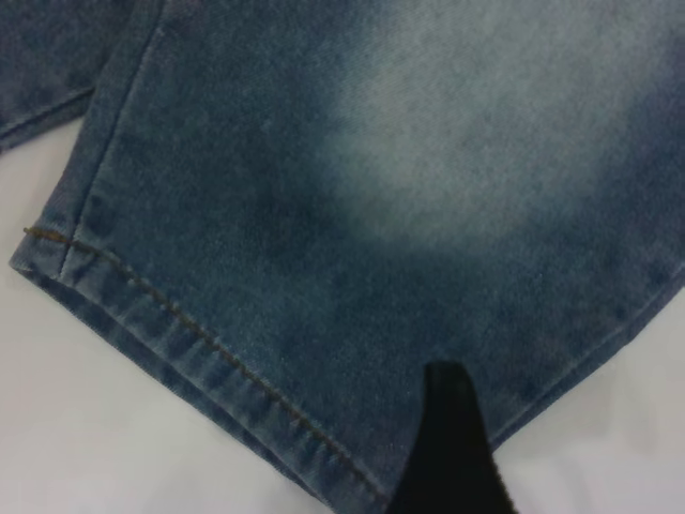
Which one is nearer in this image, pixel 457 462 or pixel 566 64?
pixel 457 462

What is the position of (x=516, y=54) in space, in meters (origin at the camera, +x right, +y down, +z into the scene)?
(0.064, -0.081, 0.254)

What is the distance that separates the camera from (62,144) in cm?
25.9

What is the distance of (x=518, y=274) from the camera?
0.861 ft

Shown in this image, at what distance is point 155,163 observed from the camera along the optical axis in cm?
25.6

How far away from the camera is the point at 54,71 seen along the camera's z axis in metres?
0.255

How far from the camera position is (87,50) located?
255 mm

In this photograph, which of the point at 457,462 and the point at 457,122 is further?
the point at 457,122

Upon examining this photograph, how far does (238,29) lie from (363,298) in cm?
11.4

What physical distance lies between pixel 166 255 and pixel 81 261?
31 millimetres

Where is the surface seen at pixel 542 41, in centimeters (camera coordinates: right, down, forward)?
(7.4, -8.5, 25.3)

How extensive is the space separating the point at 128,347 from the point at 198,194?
0.224ft

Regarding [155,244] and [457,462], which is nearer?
[457,462]

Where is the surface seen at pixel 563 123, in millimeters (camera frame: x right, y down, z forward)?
(83, -55, 257)

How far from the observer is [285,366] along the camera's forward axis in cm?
26.9

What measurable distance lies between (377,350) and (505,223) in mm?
73

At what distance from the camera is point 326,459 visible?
0.270m

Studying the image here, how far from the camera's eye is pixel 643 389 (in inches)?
11.01

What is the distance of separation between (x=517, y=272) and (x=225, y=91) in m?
0.134

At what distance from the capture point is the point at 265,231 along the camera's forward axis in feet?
0.869

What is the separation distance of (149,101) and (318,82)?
65mm
